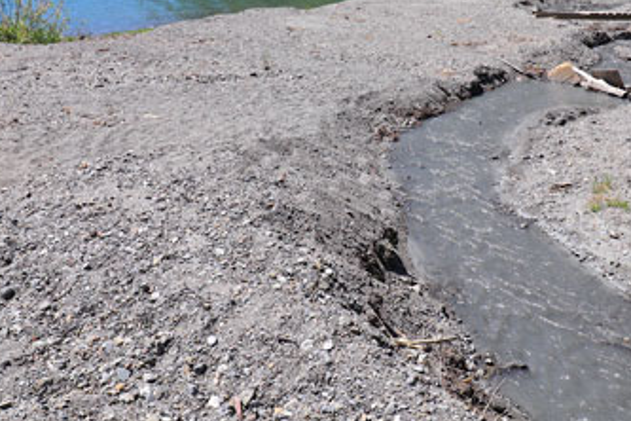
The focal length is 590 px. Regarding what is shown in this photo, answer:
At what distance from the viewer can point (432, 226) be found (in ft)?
36.2

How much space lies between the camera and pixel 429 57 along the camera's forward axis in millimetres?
19865

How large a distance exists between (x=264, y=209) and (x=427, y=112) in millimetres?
7982

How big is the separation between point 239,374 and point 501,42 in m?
18.7

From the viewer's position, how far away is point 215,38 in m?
23.1

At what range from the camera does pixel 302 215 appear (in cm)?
981

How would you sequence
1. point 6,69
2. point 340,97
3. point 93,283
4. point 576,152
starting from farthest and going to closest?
point 6,69 → point 340,97 → point 576,152 → point 93,283

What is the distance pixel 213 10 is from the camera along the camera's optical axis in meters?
34.2

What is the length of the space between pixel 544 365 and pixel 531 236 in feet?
11.1

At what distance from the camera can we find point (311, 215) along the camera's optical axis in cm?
990

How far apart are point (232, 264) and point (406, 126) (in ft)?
27.7

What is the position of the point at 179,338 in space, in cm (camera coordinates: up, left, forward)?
(-142, 155, 715)

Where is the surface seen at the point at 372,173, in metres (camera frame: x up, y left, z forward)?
(0.84, -1.24, 12.57)

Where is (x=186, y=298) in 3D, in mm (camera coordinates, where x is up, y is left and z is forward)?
(-1052, 1587, 7697)

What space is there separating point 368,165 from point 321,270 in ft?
16.4

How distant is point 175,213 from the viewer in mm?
9526

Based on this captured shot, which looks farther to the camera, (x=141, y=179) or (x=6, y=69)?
(x=6, y=69)

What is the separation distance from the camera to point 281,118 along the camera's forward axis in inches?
558

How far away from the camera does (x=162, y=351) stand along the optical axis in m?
7.03

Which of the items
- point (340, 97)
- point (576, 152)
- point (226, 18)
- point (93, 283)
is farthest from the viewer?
point (226, 18)

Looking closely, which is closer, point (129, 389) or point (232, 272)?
point (129, 389)

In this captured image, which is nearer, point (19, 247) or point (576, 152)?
point (19, 247)

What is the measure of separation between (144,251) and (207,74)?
1059 centimetres
